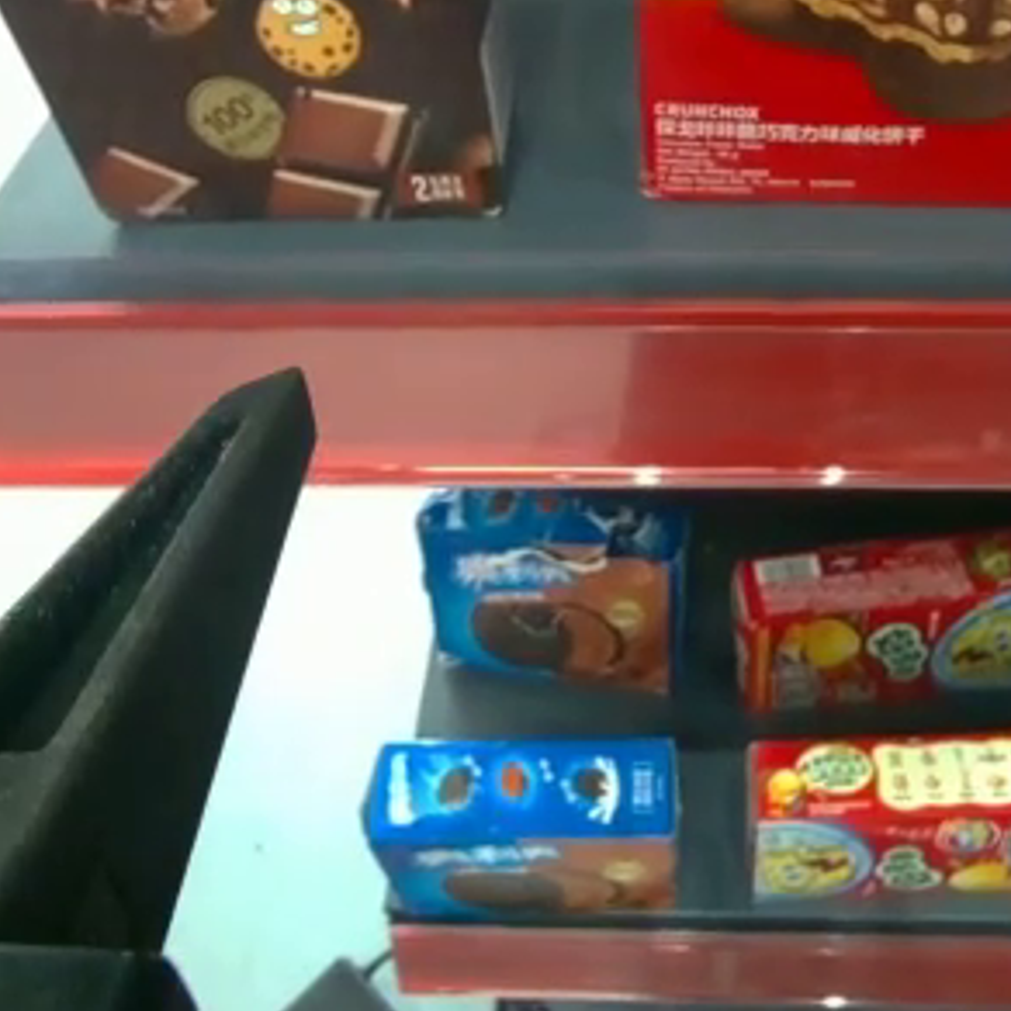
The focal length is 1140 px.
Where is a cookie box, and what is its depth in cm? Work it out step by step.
Pixel: (230, 22)
Edges: (15, 36), (482, 36)
Span in the image = 482 - 15 = 467 px
Real span ≈ 8.4 cm
Distance from the camera = focal length × real span / span in the image = 1140 × 8.4 / 467 = 20.5 cm
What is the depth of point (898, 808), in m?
0.470
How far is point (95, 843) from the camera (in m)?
0.081
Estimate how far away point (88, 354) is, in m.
0.226
